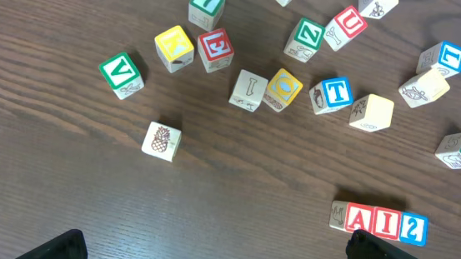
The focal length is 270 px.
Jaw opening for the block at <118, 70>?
The block at <118, 70> is approximately 1.2 inches in width.
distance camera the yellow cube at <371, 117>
The z-distance from the camera to the yellow cube at <371, 117> is 11.2 inches.
